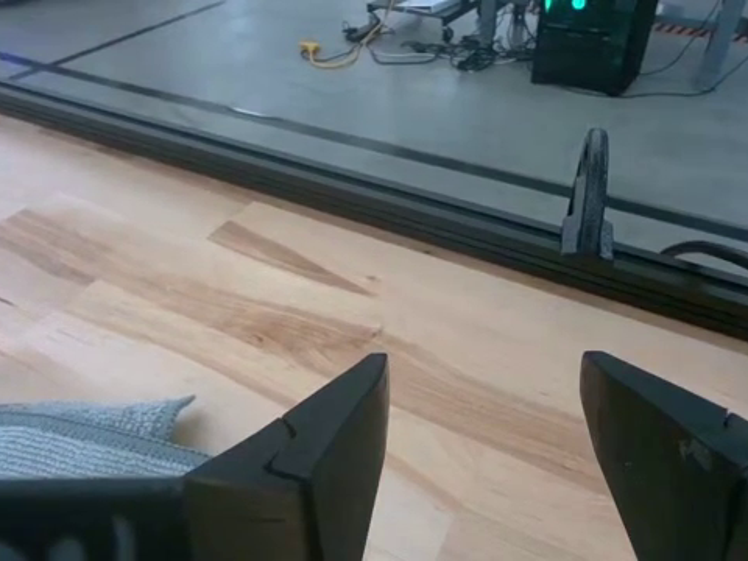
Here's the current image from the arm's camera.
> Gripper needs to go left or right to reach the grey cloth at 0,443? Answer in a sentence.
Pretty sure it's left.
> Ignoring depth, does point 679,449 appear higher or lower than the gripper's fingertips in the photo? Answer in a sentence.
In the photo, point 679,449 appears lower than the gripper's fingertips.
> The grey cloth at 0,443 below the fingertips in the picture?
Yes.
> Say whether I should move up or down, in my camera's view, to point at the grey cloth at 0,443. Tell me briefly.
Down, in its own frame.
